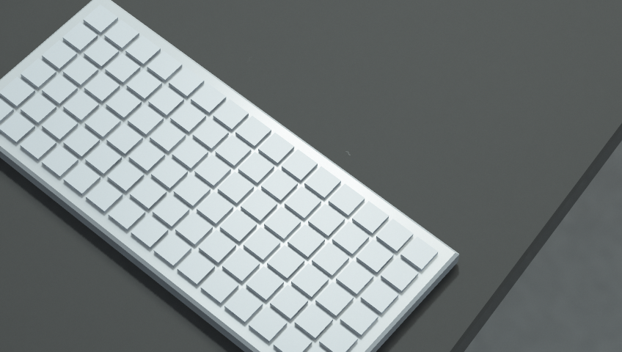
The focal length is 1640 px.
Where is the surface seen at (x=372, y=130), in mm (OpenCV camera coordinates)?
(39, -29, 1049)

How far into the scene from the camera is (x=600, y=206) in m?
1.826

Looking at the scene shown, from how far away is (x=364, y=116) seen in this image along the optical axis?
1055 millimetres

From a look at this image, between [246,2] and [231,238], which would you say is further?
[246,2]

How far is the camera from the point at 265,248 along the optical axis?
985mm

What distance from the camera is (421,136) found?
41.24 inches

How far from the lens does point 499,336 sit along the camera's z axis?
5.715 feet

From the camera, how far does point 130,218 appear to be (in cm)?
99.4

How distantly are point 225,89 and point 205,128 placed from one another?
0.111 ft

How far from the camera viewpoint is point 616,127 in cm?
105.4

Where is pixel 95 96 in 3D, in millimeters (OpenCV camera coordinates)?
(-137, -51, 1039)

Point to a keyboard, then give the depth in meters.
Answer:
(211, 191), 1.008 meters

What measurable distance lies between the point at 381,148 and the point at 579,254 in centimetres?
79.9

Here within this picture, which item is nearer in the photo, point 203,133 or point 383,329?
point 383,329

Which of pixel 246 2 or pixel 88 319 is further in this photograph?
pixel 246 2

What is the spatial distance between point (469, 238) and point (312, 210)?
0.099 meters

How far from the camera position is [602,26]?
109.5 cm
